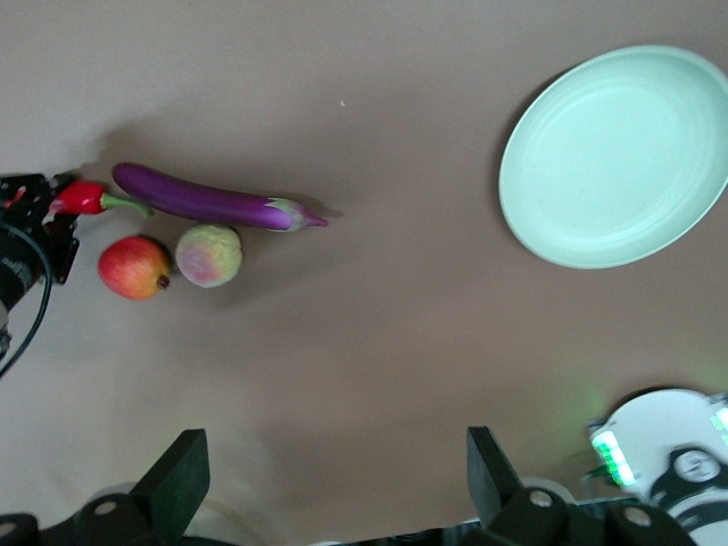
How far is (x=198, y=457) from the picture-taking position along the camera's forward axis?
0.463ft

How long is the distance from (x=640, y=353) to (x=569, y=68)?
1.253 feet

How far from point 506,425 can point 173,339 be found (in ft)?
1.69

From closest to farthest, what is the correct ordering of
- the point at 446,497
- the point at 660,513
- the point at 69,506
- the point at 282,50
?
the point at 660,513 < the point at 282,50 < the point at 446,497 < the point at 69,506

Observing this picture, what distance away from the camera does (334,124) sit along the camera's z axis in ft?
1.53

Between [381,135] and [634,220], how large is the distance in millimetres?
292

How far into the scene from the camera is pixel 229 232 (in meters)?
0.52

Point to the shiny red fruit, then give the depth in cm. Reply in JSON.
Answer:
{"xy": [134, 267], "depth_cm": 51.5}

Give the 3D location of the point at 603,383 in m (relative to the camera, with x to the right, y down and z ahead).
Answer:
(0.332, 0.153, 0.613)

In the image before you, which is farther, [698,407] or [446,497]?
[446,497]

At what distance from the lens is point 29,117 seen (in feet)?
1.62

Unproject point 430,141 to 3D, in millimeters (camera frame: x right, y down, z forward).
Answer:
(67, -141, 465)

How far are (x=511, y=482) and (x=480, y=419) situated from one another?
1.945ft

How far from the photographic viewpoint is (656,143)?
1.441 feet

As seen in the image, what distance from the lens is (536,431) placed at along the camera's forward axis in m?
0.67

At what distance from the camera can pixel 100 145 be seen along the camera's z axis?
0.50 metres

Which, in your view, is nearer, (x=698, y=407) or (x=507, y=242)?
(x=507, y=242)

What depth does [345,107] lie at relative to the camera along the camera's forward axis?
45.7 centimetres
